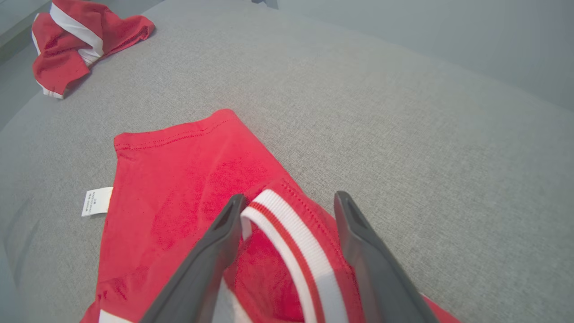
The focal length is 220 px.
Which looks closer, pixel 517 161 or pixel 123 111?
pixel 517 161

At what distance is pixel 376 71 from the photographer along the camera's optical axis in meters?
0.231

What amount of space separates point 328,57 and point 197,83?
0.157 meters

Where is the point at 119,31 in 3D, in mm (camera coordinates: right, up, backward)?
(-268, 236, -339)

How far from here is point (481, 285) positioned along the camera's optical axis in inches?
5.23

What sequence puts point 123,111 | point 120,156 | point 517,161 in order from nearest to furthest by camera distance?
point 517,161 → point 120,156 → point 123,111

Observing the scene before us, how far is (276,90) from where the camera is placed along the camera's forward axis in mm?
236

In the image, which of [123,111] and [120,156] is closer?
[120,156]

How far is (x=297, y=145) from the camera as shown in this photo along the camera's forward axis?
199 mm

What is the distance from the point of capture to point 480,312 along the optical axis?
12.7cm

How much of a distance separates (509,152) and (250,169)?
206mm

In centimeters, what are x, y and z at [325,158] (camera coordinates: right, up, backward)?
(3.2, 1.8, -18.9)

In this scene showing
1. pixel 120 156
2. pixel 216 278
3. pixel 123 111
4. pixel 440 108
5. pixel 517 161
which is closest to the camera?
pixel 216 278

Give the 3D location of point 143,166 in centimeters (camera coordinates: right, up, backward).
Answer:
(-14.1, 1.3, -21.5)

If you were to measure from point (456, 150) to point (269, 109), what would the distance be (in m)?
0.169

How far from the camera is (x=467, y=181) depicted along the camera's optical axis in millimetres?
163

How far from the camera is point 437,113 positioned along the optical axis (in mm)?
196

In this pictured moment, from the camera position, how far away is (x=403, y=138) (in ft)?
0.615

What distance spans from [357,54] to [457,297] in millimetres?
244

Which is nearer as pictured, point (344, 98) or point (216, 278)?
point (216, 278)

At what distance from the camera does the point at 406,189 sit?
0.167m

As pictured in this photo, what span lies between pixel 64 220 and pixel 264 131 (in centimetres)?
22.6

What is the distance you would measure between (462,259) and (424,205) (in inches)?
1.60
